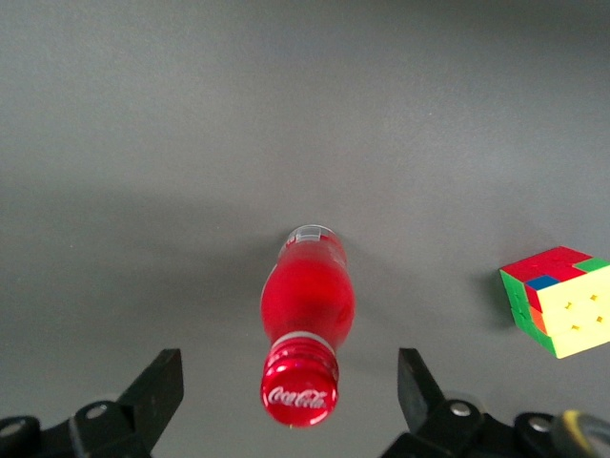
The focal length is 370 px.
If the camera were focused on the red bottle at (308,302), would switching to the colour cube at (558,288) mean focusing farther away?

yes

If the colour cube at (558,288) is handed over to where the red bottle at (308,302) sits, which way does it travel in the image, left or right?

left

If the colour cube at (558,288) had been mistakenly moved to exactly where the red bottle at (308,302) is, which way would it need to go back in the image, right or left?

right

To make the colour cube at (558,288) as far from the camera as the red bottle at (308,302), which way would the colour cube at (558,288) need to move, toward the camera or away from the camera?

toward the camera

